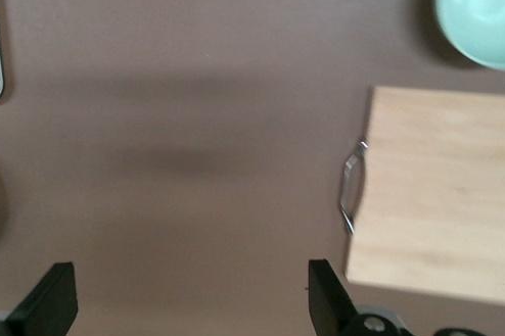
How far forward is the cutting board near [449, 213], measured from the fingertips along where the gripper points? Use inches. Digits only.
10.6
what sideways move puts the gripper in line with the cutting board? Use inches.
10.7 to the right
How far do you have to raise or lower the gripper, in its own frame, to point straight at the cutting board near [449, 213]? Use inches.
2.9 down
